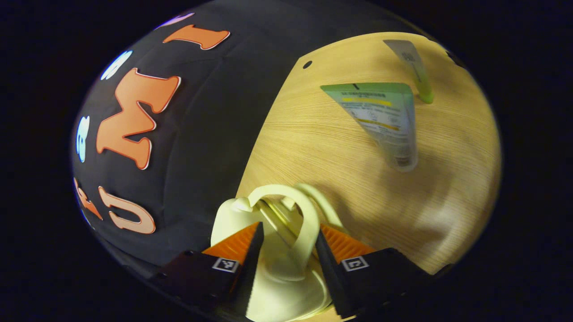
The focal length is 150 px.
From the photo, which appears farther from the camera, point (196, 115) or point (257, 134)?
point (257, 134)

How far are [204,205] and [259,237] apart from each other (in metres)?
0.558

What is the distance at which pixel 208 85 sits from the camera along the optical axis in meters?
0.393

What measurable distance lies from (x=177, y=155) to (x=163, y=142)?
0.078 meters

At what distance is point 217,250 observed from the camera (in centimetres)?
8.2

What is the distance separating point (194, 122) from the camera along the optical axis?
0.414 meters

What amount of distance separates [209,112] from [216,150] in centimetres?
17.3

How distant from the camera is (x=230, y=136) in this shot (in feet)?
1.719

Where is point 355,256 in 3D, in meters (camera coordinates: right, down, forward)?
(0.050, 0.076, 0.074)

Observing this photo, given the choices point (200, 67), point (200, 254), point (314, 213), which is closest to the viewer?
point (200, 254)

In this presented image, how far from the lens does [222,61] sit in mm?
337

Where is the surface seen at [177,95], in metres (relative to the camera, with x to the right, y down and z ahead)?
(-0.371, -0.267, 0.334)

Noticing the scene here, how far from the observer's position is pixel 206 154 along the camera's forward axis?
19.11 inches

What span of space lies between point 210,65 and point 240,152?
0.423 metres

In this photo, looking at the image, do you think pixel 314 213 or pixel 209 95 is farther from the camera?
pixel 209 95

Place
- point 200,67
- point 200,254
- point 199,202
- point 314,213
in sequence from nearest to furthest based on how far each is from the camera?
point 200,254 → point 314,213 → point 200,67 → point 199,202

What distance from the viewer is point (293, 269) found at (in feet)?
0.318

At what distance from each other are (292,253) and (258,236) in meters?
0.038

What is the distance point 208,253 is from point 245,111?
554 millimetres

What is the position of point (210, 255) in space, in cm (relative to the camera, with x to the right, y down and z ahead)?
(-5.1, 7.2, 6.9)

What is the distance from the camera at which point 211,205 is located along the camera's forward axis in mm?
563

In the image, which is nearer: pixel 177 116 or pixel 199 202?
pixel 177 116

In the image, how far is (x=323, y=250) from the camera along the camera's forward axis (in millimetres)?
93
